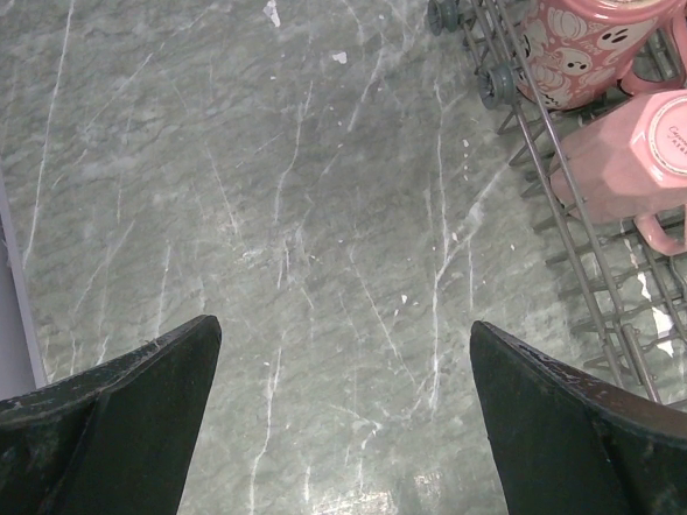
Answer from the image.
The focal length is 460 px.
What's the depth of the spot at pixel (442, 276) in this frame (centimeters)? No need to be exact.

38 centimeters

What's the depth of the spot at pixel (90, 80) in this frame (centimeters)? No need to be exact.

42 centimeters

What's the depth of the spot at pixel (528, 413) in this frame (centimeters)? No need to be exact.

10 centimeters

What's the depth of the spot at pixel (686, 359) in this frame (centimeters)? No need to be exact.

36 centimeters

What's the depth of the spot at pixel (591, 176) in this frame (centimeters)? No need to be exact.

31 centimeters

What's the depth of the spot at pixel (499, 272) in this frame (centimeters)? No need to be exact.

38 centimeters

